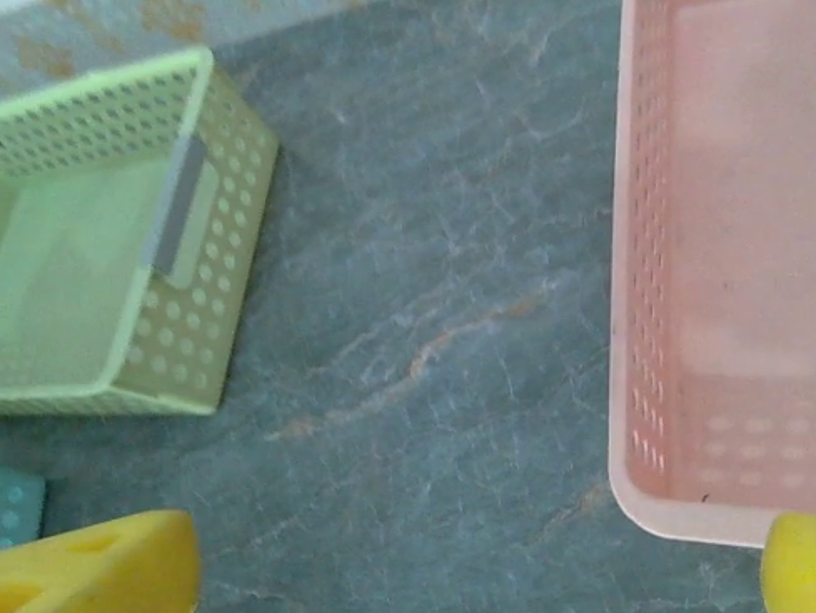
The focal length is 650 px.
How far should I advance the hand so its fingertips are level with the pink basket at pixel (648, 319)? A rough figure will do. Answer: about 0.16 m
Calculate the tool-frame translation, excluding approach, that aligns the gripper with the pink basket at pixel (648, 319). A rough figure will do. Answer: right: 0.07 m, down: 0.05 m
